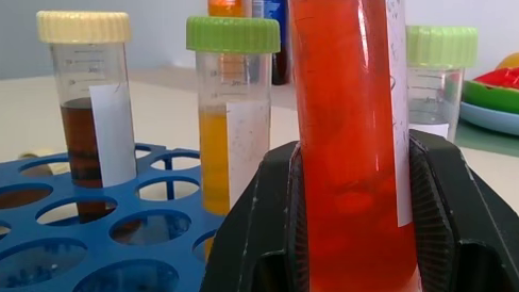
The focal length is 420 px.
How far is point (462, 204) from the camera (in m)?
0.07
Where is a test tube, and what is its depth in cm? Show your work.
Pixel: (86, 41)
Edge pixels: (83, 12), (90, 187)
Apparent size = √((90 - 83)² + (187 - 12)²) = 175 px
Real size ≈ 7.7 cm
Distance from the camera = focal length · real size / apparent size = 420 · 7.7 / 175 = 18.5 cm
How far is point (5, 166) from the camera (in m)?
0.21
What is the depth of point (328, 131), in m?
0.09
